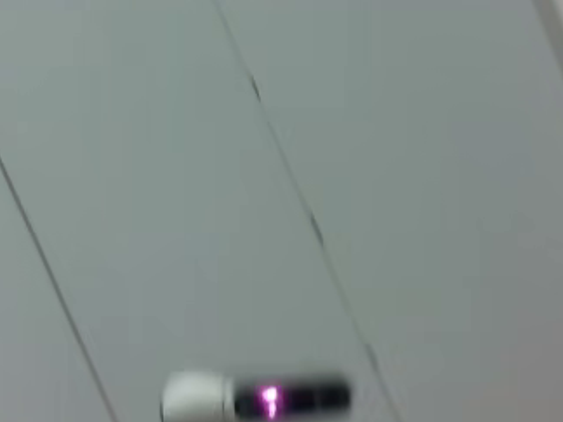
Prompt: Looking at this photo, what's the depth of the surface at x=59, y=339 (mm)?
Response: Looks like 1389 millimetres.

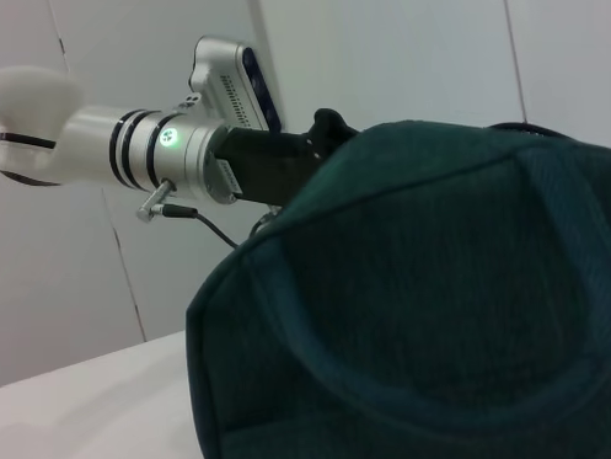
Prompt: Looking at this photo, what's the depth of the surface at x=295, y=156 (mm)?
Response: Looks like 467 millimetres.

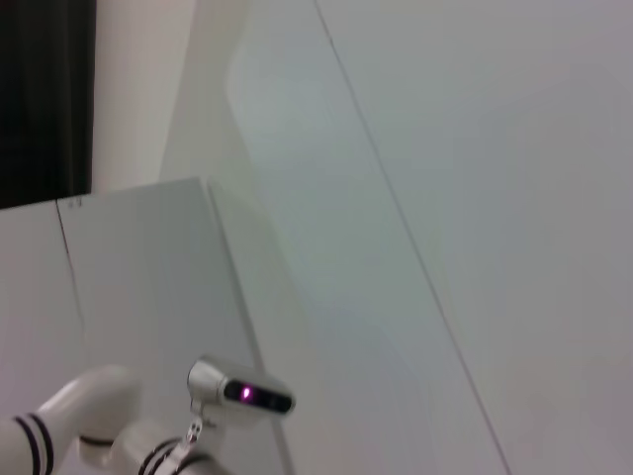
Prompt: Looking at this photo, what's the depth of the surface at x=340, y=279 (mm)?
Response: Looks like 900 millimetres.

